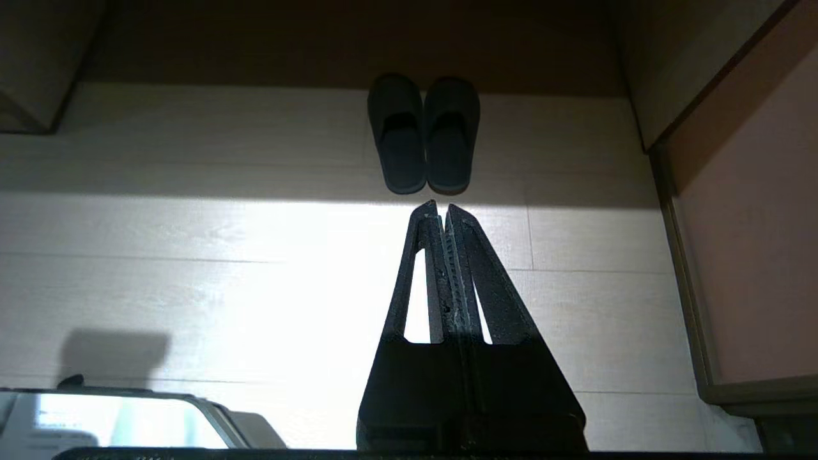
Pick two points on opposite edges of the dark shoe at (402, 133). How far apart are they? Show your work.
Real span ≈ 9.0 cm
Edges: (374, 135), (420, 133)
Span in the image = sqrt((420 - 374)^2 + (135 - 133)^2) = 46 px
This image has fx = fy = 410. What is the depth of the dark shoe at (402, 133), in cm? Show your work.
Depth = focal length * real span / span in the image = 410 * 9.0 / 46 = 80.2 cm
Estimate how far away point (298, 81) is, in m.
0.867
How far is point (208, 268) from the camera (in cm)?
70.6
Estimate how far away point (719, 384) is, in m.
0.615
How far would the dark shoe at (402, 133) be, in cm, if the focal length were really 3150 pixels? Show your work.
Depth = focal length * real span / span in the image = 3150 * 9.0 / 46 = 616.3 cm
